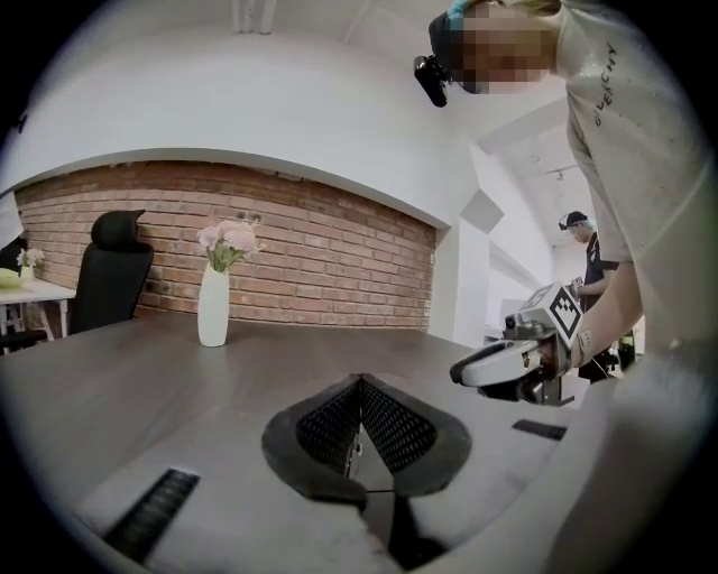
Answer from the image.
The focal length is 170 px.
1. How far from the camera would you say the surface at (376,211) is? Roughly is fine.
~89 cm
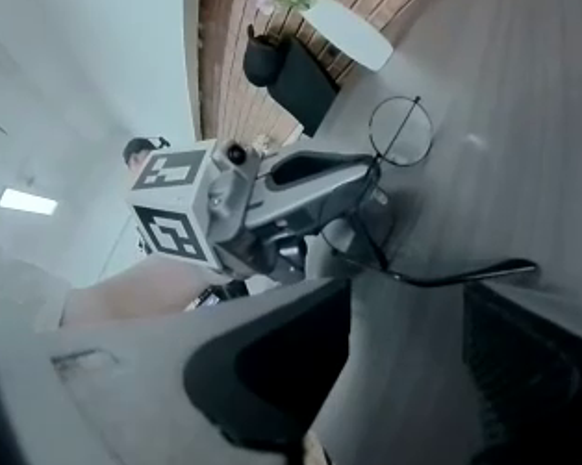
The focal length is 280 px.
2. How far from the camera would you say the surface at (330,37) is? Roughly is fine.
~44 cm
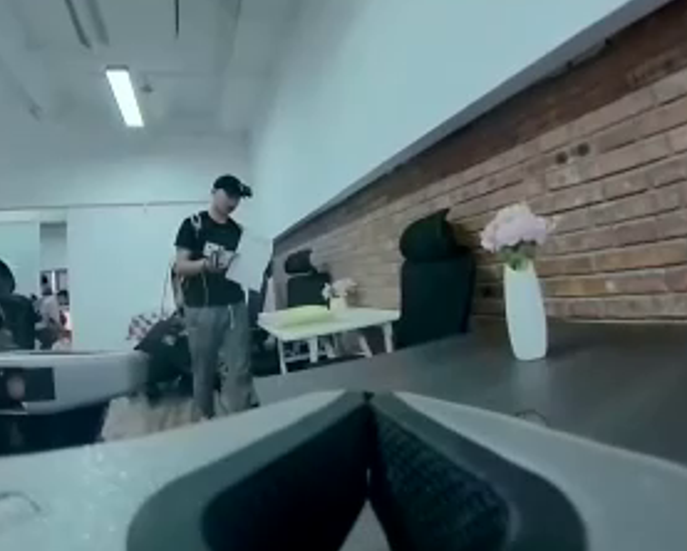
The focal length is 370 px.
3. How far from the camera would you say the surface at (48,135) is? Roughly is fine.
~368 cm
